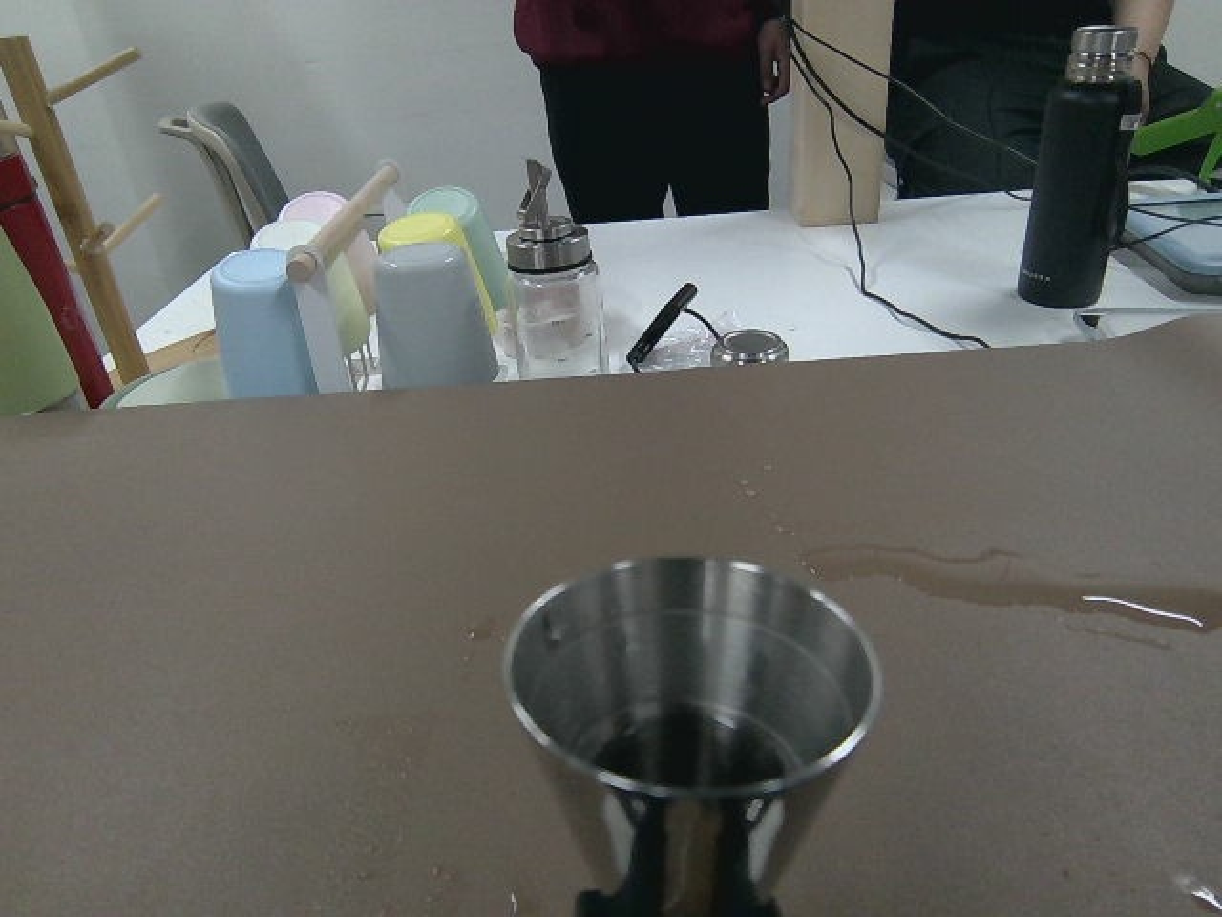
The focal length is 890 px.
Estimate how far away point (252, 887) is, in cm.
23.8
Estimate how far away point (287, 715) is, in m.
0.293
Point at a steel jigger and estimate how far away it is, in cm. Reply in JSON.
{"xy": [692, 711], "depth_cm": 20.5}
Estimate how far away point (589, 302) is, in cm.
54.1
